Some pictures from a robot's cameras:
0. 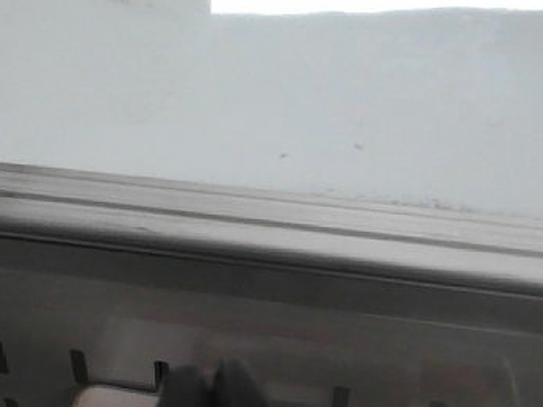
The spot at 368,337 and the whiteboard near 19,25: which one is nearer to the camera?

whiteboard near 19,25

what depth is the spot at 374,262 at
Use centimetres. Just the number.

23.5

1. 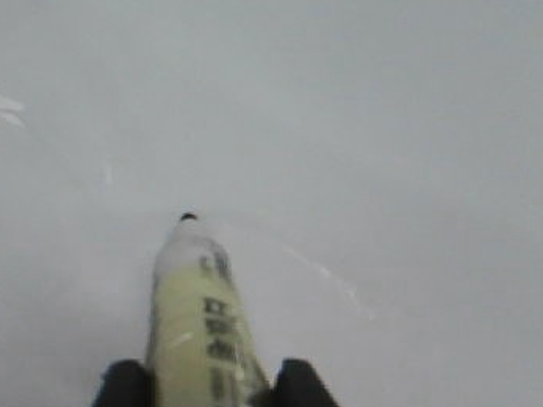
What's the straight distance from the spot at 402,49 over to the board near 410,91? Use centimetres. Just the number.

0.9

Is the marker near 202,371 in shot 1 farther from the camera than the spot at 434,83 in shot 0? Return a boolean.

False

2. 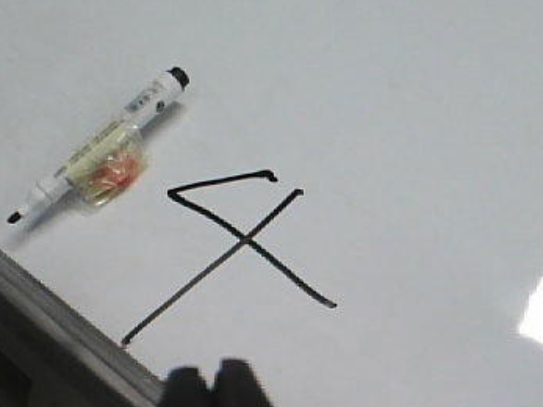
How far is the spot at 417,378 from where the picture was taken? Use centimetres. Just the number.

34.3

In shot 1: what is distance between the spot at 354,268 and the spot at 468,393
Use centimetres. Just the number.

3.4

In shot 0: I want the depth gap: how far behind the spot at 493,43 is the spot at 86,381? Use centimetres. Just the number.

12.8

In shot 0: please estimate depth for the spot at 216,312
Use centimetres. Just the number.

31.4

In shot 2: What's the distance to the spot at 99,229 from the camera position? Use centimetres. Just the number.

42.6

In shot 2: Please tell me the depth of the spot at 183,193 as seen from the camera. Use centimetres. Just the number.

42.8

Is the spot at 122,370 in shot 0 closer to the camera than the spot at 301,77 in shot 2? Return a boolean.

True

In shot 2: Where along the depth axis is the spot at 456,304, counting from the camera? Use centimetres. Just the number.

35.8

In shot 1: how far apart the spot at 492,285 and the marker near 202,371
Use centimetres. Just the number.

8.1

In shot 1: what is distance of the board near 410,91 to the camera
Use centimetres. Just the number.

16.8

